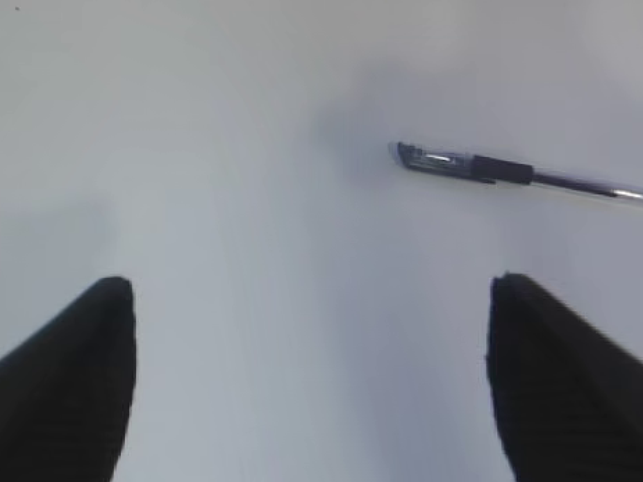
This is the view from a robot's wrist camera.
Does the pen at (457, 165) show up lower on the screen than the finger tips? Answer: No.
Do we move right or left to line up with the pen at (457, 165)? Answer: Right.
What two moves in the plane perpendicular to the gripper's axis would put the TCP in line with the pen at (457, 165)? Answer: 76 mm to the right, 61 mm down.
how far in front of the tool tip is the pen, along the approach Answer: Approx. 215 mm.
